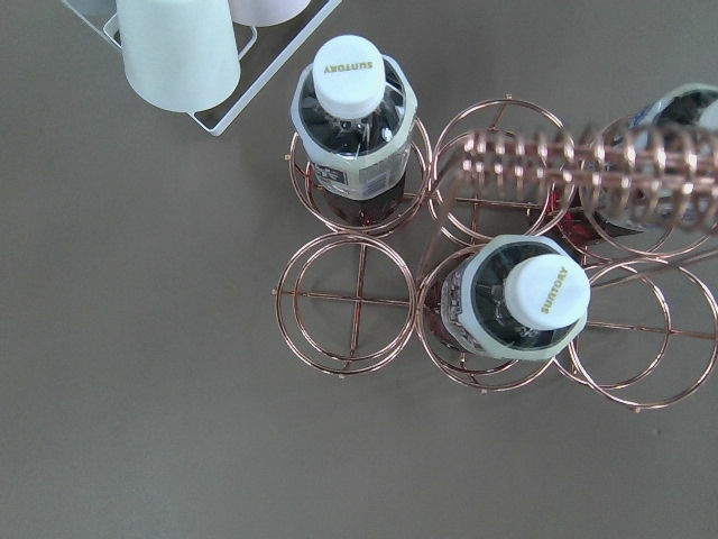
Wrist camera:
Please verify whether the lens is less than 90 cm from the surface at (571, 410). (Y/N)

Y

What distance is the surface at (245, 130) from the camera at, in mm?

Approximately 436 mm

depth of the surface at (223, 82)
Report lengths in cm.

Approximately 34.6 cm

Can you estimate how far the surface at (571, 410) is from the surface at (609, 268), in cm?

Approximately 11.4 cm

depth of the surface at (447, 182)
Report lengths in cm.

Approximately 41.7 cm

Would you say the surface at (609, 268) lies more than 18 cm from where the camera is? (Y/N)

Y

